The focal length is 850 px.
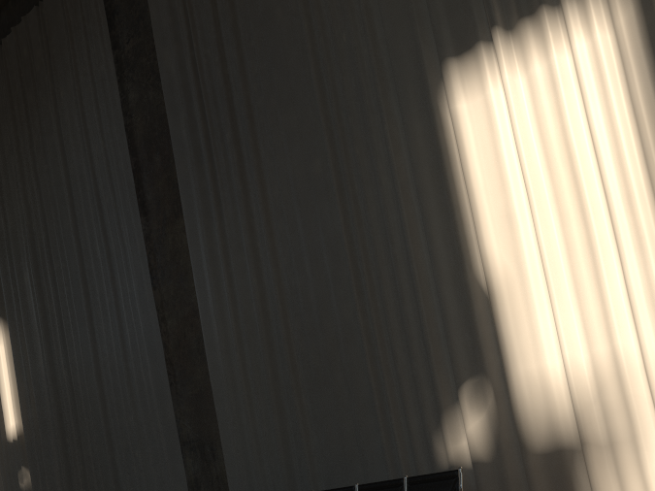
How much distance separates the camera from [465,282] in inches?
305

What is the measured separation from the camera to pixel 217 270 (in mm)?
10364

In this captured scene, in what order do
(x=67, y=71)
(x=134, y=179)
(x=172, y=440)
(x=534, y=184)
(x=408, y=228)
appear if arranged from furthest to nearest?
(x=67, y=71)
(x=134, y=179)
(x=172, y=440)
(x=408, y=228)
(x=534, y=184)

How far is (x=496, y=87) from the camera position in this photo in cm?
772

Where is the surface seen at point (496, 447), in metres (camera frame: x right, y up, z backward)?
(1.50, -1.79, -7.40)

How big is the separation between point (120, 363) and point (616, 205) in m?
7.36

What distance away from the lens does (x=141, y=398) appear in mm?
11327

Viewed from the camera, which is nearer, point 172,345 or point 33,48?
point 172,345

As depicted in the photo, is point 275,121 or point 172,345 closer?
point 275,121

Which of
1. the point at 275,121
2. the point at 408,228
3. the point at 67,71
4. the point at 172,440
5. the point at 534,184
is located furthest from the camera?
the point at 67,71

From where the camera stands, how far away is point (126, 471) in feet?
37.9

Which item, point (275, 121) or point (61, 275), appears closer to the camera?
point (275, 121)

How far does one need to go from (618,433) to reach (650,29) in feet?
10.2

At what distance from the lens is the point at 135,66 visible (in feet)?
39.3

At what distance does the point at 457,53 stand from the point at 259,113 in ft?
8.85

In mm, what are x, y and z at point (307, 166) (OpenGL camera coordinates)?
(-217, 827, -9313)

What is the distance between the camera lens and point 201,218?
10.5 metres

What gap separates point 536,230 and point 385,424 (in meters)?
2.48

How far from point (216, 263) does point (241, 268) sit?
51cm

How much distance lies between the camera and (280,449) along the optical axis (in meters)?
9.31

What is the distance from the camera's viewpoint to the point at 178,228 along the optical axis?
11.2 metres

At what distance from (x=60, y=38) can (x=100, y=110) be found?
5.21 feet

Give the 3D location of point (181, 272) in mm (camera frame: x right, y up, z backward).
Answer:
(-1879, -350, -11086)
